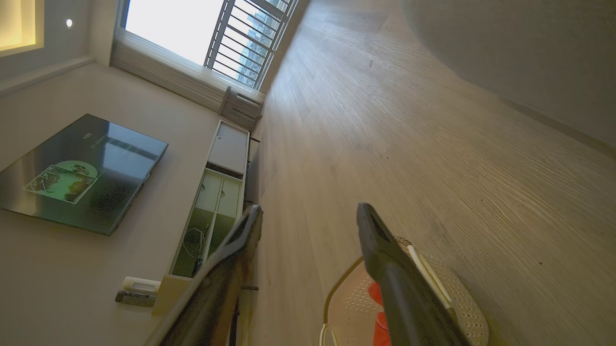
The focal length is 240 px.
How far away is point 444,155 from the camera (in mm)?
571

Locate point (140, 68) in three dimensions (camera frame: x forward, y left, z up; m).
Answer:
(3.204, 2.283, 1.420)

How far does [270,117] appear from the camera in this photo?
2794mm

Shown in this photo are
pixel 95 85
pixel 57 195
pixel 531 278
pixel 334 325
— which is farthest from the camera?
pixel 95 85

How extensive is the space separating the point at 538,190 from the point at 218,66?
13.505 ft

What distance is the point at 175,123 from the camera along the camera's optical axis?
2841mm

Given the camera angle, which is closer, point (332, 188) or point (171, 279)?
point (332, 188)

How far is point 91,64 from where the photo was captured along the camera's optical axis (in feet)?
9.87

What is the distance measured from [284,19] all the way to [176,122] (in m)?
2.11

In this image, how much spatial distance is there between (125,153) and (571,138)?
2.56 meters

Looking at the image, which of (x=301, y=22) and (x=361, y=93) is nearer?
(x=361, y=93)

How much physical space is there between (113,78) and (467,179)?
13.086ft

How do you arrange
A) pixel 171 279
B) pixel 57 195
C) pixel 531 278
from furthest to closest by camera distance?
pixel 57 195
pixel 171 279
pixel 531 278

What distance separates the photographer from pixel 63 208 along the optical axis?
1.42 m

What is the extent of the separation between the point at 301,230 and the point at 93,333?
1.17m

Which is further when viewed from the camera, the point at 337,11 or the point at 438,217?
the point at 337,11

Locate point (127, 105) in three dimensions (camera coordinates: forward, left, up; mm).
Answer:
(2687, 2067, 762)

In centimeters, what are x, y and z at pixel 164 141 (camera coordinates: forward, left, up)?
(249.8, 150.9, 32.3)

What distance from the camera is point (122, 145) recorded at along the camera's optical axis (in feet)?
6.73

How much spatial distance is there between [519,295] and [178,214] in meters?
2.06

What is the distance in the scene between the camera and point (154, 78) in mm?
3276

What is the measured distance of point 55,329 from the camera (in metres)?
1.02

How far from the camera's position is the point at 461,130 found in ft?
1.81
